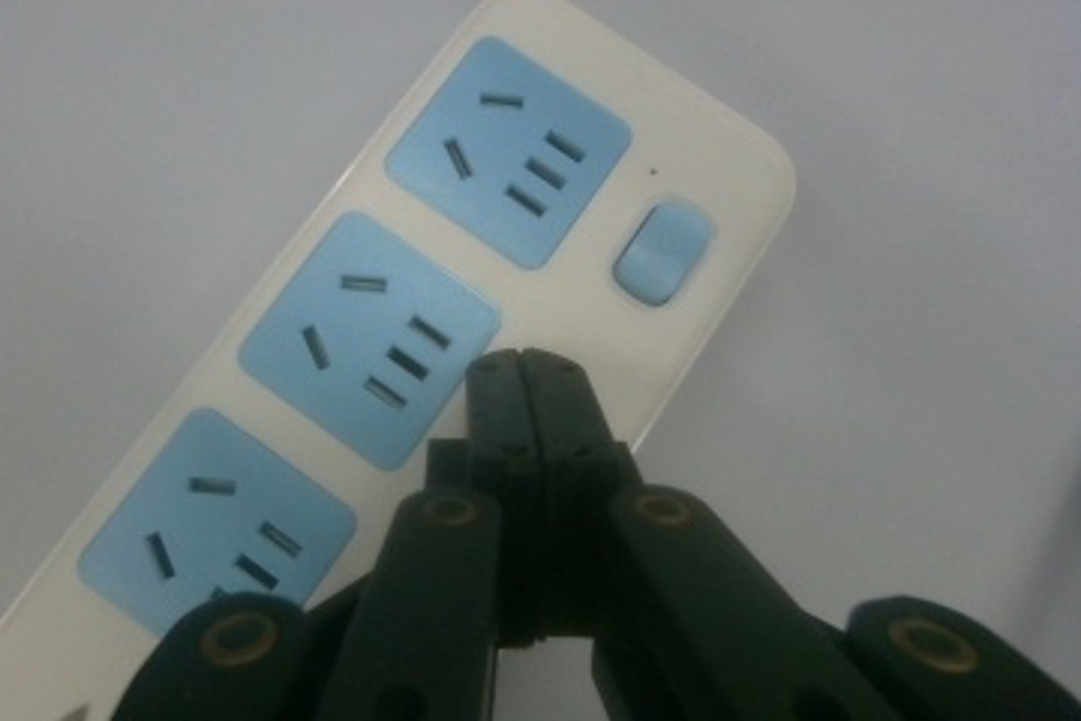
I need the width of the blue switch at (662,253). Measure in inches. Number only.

0.4

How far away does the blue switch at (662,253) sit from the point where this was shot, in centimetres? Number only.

10.8

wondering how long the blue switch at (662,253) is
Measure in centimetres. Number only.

1.9

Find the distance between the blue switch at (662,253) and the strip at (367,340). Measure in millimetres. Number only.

51

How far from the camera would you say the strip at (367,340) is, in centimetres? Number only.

10.9

